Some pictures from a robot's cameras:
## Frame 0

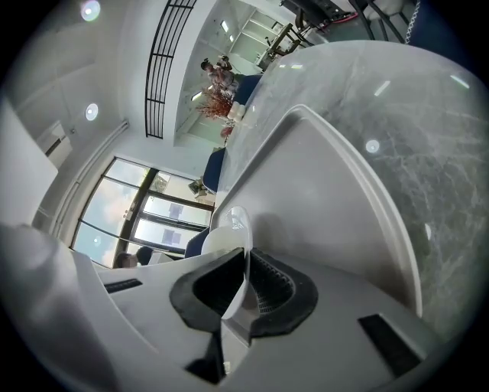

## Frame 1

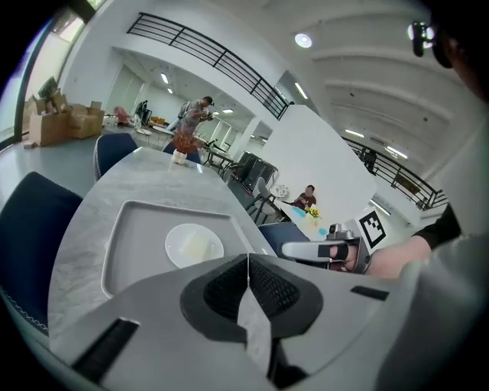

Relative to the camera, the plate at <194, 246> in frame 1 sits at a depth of 282 millimeters.
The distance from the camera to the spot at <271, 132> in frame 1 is 4251 millimeters.
